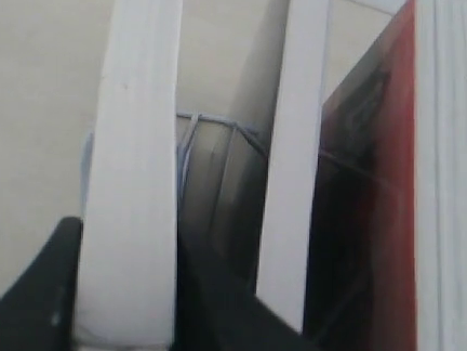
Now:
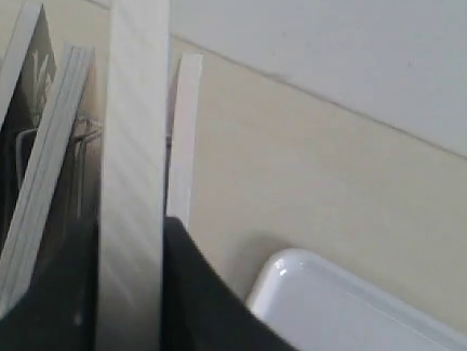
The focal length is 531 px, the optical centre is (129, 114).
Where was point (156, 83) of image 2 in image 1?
moved
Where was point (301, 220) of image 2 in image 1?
out of view
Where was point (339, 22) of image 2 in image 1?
out of view
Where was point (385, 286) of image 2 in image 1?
out of view
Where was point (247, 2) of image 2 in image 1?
out of view
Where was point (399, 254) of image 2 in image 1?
out of view
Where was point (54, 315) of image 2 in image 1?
on the gripper
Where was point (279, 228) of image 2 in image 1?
out of view
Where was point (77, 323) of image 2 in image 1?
on the gripper
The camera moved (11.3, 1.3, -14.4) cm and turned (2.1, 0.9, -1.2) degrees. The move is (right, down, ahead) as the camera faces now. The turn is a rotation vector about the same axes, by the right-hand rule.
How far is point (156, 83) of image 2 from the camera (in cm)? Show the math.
Same point in image 1: it moved, so can't triangulate
Estimated depth ≈ 10.7 cm
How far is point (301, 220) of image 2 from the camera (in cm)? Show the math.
Same point in image 1: out of view, so can't triangulate
Estimated depth ≈ 45.8 cm
